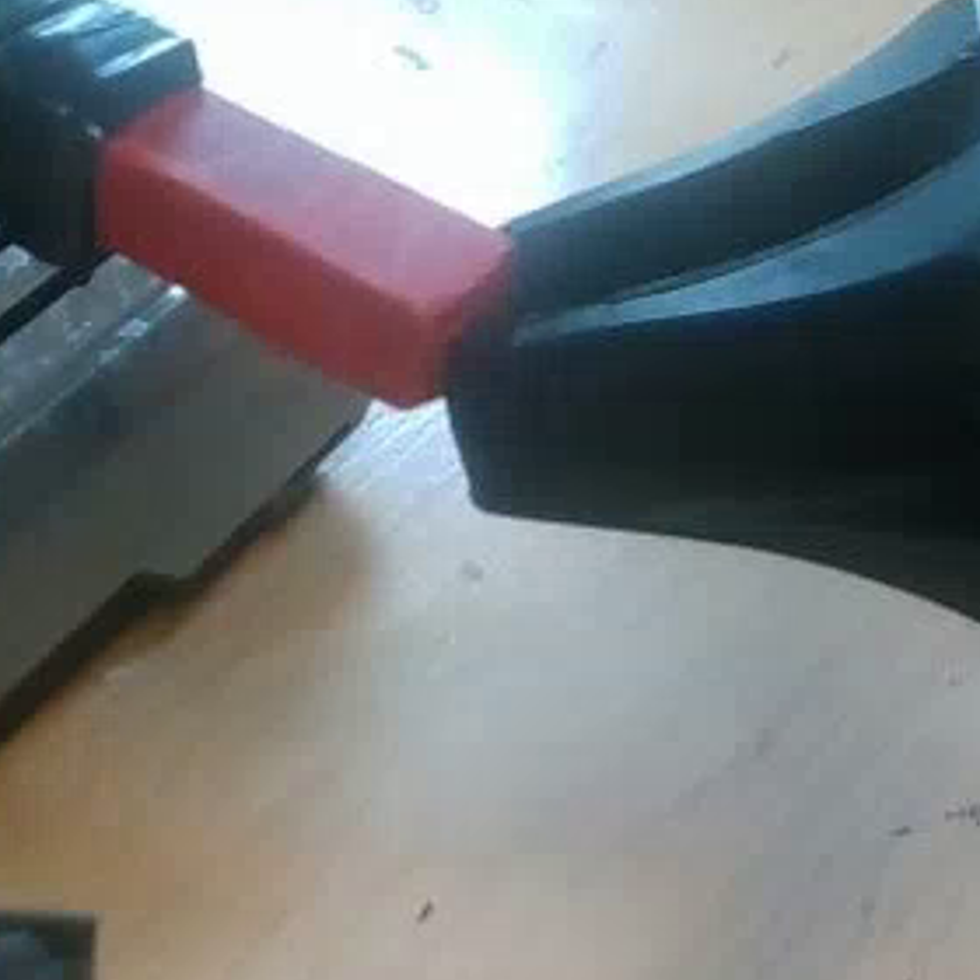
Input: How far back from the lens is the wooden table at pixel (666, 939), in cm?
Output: 37.1 cm
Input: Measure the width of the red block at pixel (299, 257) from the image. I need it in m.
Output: 0.024 m
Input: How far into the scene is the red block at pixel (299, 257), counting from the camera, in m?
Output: 0.247 m
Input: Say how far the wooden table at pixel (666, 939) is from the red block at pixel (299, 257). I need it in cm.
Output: 16.4 cm
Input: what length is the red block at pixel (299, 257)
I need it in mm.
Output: 49 mm
